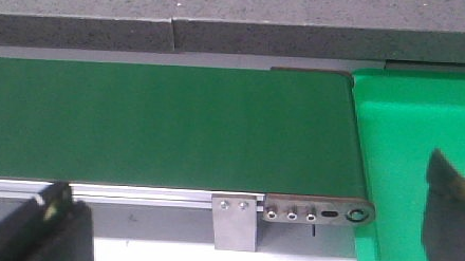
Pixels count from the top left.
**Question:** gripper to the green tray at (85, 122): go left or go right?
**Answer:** Left, that's it.

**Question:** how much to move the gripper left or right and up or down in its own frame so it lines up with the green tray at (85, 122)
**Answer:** Go 13.9 cm to the left and 12.4 cm down.

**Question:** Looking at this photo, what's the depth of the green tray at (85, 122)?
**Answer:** Maybe 44.2 cm.

